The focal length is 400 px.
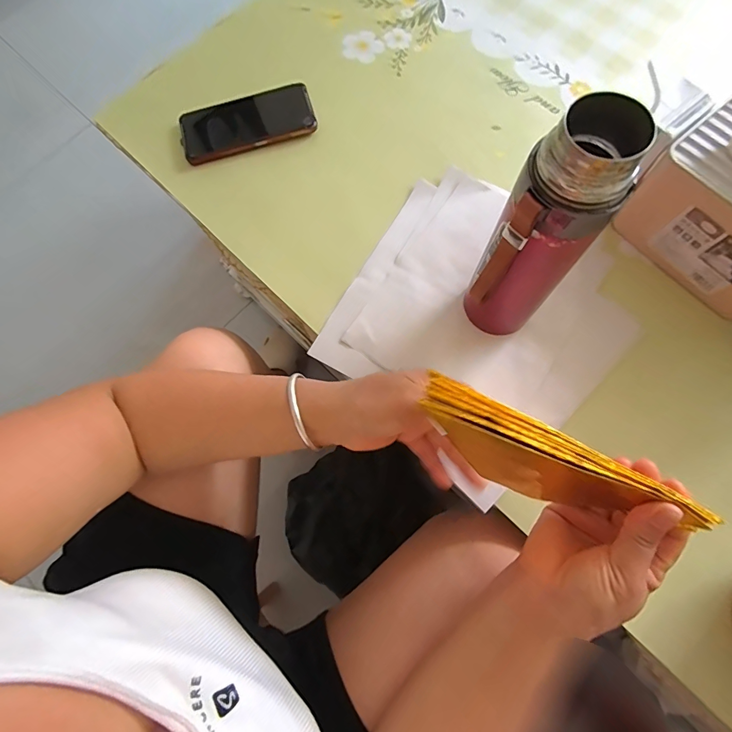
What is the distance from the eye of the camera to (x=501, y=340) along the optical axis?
0.40 m

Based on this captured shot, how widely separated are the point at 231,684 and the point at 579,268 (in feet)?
1.54

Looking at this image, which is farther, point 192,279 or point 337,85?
point 192,279

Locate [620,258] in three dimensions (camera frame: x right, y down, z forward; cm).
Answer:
(27.2, -11.5, 42.2)

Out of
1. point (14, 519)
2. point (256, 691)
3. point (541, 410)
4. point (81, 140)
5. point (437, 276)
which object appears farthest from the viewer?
point (81, 140)

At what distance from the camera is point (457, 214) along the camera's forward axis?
44.8 centimetres

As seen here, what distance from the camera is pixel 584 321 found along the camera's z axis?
0.40 meters

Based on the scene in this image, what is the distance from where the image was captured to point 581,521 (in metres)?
0.29

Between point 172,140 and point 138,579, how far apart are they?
19.39 inches

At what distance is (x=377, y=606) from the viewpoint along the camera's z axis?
15.39 inches

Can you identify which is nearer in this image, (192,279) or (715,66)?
(715,66)

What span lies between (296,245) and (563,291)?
1.196 ft

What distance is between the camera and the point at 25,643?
197mm

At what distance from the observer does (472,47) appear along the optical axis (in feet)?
1.74

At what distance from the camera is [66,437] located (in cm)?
27.4

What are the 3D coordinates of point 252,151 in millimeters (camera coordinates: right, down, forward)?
(-141, -267, 490)

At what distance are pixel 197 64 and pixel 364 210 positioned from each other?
289 mm

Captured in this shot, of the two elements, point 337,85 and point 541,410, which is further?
point 337,85

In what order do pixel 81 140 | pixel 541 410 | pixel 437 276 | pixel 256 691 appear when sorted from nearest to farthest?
pixel 256 691, pixel 541 410, pixel 437 276, pixel 81 140

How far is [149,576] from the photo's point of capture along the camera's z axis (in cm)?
31.7

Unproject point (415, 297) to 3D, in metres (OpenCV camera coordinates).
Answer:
(0.052, -0.073, 0.422)

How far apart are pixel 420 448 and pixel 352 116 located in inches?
17.20
